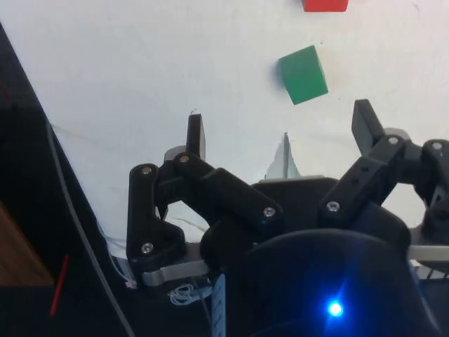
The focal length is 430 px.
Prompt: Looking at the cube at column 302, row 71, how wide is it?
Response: The cube at column 302, row 71: about 5.0 centimeters.

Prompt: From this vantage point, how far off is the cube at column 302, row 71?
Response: Around 56.3 centimeters.

